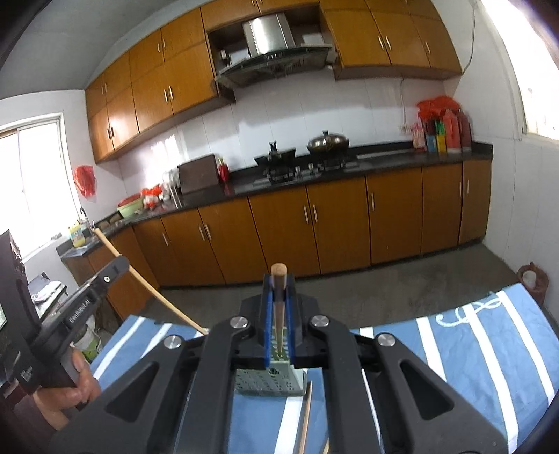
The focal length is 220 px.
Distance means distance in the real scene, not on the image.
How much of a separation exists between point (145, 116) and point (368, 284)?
7.237 feet

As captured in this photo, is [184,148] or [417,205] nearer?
[417,205]

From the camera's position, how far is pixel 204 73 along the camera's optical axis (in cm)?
121.8

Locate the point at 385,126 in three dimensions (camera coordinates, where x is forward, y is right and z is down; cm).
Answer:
(153.5, 91.7, -87.0)

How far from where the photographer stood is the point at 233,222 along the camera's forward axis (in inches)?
57.00

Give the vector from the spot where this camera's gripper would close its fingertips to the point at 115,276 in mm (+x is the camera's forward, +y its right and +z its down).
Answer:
(41, -170, 14)

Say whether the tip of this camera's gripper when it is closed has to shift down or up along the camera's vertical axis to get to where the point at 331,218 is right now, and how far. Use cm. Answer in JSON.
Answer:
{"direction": "up", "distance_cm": 9.7}

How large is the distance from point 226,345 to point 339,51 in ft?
5.460

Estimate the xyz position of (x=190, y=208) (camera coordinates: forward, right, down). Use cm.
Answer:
(144.5, -63.1, -14.0)

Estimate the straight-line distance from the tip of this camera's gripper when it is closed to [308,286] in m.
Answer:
1.466

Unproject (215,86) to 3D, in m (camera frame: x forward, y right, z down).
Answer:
(1.265, -0.460, -1.023)

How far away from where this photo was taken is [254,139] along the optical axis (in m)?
1.742

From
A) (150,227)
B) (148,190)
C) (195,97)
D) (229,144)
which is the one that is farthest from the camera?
(148,190)

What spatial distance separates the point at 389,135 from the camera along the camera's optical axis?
1.559 m

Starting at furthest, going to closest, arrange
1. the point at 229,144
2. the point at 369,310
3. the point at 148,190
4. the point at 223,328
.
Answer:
the point at 148,190 → the point at 229,144 → the point at 369,310 → the point at 223,328

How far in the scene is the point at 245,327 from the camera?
74mm

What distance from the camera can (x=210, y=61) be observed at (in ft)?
3.858

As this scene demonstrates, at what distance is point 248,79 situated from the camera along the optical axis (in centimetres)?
139.8

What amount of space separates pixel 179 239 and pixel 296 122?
1345 millimetres

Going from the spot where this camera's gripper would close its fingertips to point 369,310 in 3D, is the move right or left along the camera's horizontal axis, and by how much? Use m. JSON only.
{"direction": "right", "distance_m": 0.549}

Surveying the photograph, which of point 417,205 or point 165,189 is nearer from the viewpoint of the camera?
point 417,205

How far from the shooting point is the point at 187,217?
58.19 inches

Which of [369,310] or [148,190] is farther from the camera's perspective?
[148,190]

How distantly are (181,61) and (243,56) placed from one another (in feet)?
1.835

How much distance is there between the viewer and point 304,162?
154.6 cm

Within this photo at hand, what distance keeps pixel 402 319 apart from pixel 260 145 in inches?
66.44

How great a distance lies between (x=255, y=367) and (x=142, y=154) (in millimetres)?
2530
